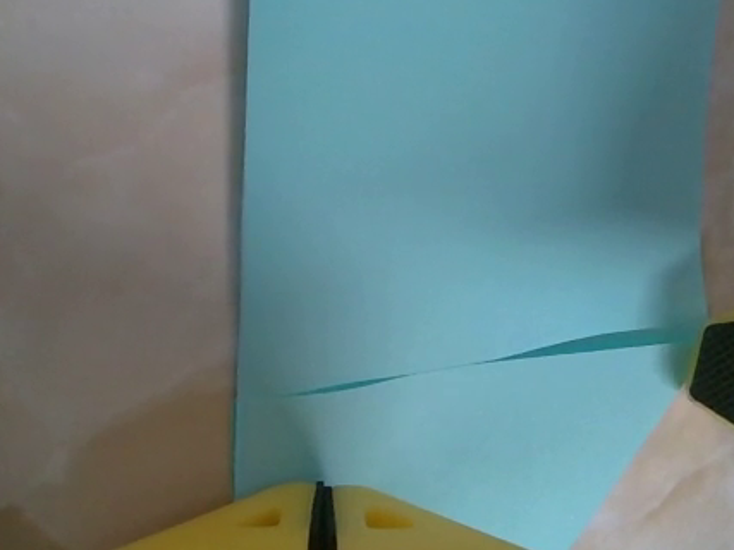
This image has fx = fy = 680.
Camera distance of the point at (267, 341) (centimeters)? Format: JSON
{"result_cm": 8.8}
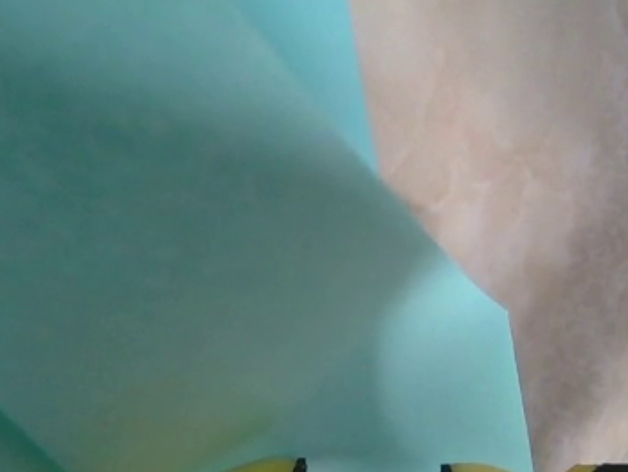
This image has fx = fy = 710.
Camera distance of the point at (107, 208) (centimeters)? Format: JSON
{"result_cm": 7.1}
